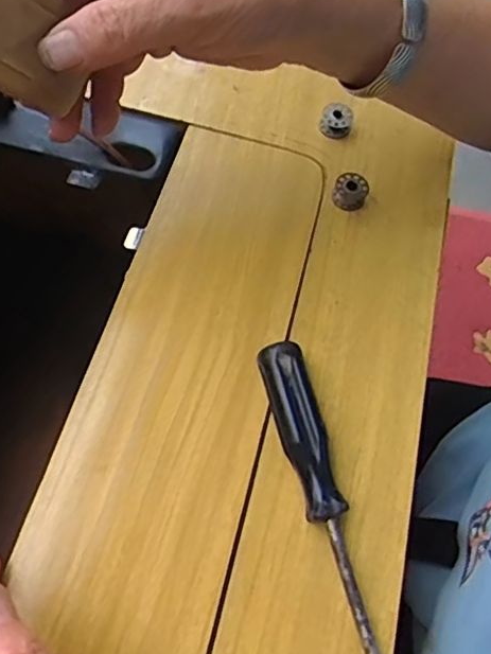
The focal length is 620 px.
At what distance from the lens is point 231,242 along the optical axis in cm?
35.7

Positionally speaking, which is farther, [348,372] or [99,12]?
[348,372]

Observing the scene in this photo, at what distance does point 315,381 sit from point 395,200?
129 millimetres

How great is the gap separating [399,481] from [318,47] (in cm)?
21.1

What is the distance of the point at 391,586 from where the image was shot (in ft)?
0.97

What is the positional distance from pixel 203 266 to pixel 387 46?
149 mm

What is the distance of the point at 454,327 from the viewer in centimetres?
116.7

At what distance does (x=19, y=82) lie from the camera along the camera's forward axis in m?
0.24

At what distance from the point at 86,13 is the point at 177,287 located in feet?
0.49

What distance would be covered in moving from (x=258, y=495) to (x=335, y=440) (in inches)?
1.89

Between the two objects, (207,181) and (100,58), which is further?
(207,181)

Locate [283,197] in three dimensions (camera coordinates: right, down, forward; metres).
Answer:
(0.023, -0.079, 0.373)

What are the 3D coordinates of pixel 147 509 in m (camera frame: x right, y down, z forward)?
(-0.045, 0.084, 0.295)

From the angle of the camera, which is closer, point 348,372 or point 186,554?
point 186,554

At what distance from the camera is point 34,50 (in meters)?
0.24

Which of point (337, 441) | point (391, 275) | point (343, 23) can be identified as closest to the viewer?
point (343, 23)

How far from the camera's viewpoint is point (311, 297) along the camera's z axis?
349mm

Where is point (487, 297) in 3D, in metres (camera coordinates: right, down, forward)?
(0.461, -0.059, 1.190)

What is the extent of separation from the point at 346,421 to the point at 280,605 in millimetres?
91

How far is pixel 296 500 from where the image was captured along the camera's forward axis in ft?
0.99

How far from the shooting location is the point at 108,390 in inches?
12.41

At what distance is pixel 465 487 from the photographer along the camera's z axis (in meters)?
0.49

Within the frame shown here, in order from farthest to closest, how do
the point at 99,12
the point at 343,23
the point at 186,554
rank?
1. the point at 186,554
2. the point at 343,23
3. the point at 99,12
